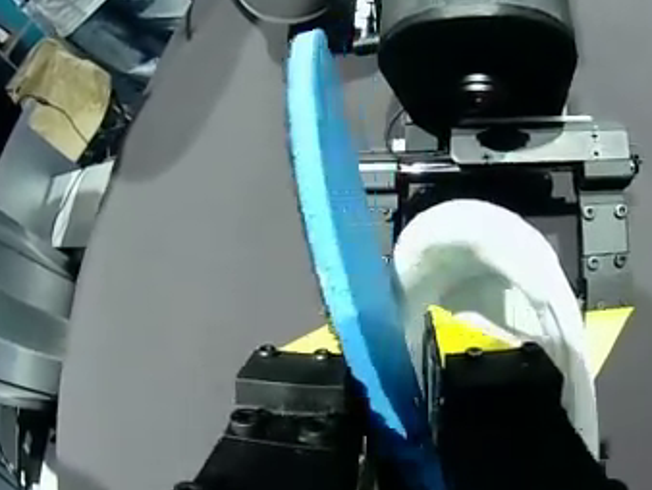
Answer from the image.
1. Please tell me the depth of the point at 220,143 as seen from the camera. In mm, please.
Around 340 mm
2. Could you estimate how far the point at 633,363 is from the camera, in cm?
Around 15 cm
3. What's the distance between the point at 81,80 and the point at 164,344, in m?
Around 1.83 m
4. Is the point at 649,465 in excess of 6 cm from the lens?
Yep
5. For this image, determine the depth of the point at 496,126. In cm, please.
Around 14 cm
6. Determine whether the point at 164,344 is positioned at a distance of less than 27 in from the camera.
Yep
